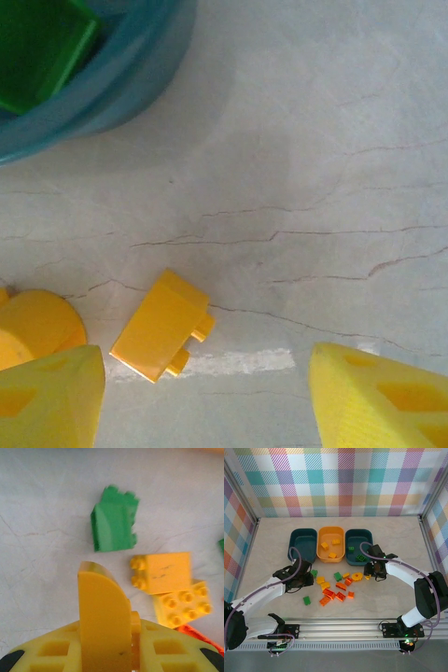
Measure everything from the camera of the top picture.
**Question:** What's the minimum gripper opening that fits around the small yellow lego at pixel (x=162, y=326)? Use inches.
**Answer:** 0.8 inches

**Question:** Give an estimate of the overall length of the small yellow lego at pixel (x=162, y=326). Use inches.
**Answer:** 1.3 inches

**Question:** How much distance separates the camera from the small yellow lego at pixel (x=162, y=326)? Use inches.
**Answer:** 4.7 inches

